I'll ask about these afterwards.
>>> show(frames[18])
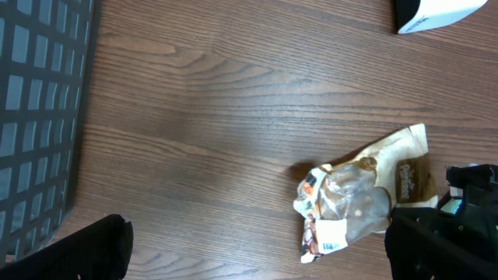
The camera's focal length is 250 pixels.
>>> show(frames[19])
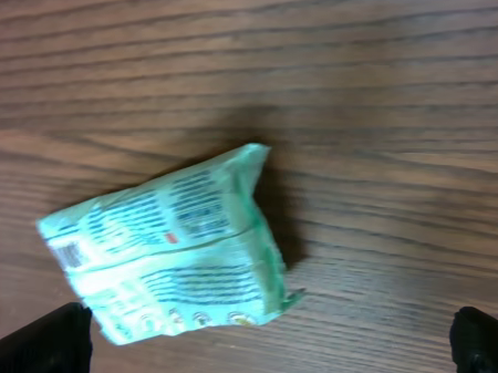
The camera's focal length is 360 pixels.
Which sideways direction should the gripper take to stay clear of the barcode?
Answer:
right
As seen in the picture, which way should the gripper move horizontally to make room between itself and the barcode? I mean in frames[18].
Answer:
left
